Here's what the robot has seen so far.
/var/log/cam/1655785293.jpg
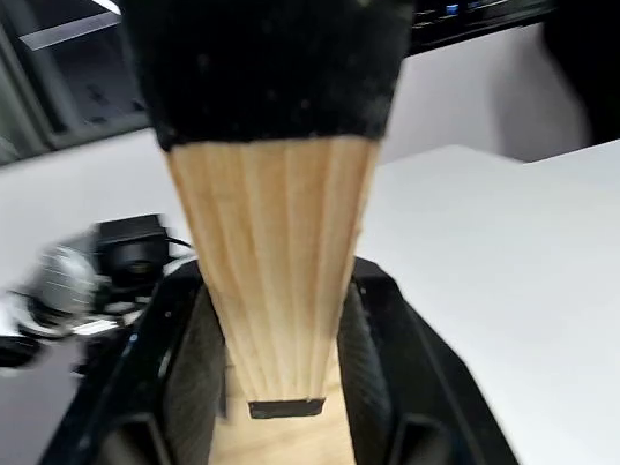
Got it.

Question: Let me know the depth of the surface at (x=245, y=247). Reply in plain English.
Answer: In this image, the depth of the surface at (x=245, y=247) is roughly 5.9 cm.

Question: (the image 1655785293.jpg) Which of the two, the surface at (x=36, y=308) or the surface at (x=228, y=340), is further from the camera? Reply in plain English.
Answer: Of the surface at (x=36, y=308) and the surface at (x=228, y=340), the one sitting further away is the surface at (x=36, y=308).

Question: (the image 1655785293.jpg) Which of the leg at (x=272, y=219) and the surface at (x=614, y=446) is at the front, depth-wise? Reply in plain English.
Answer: In the depth comparison of the leg at (x=272, y=219) and the surface at (x=614, y=446), the closer one is the leg at (x=272, y=219).

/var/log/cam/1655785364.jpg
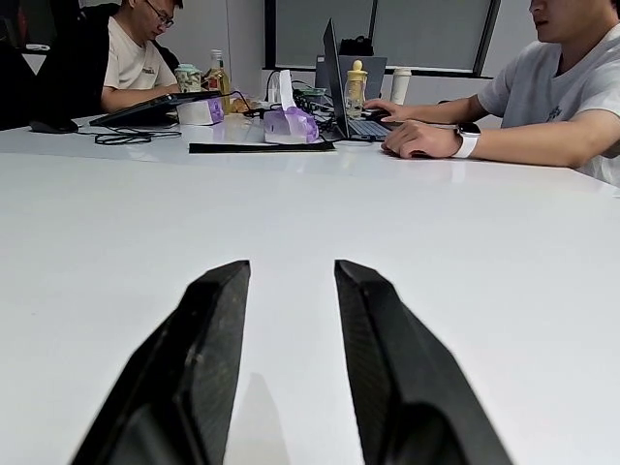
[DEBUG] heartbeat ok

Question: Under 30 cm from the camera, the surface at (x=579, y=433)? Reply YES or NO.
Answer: YES.

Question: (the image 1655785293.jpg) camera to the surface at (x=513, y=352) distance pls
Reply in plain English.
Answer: In camera coordinates, the surface at (x=513, y=352) has a depth of 34.1 cm.

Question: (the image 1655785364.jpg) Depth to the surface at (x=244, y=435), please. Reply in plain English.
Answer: In camera coordinates, the surface at (x=244, y=435) has a depth of 11.6 cm.

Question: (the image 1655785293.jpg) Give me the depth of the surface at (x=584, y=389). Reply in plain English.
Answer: As far as I can tell, the surface at (x=584, y=389) is 29.7 cm from the camera.

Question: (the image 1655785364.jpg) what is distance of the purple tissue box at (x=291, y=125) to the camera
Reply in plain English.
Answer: From the lens, the purple tissue box at (x=291, y=125) is about 60.6 cm away.

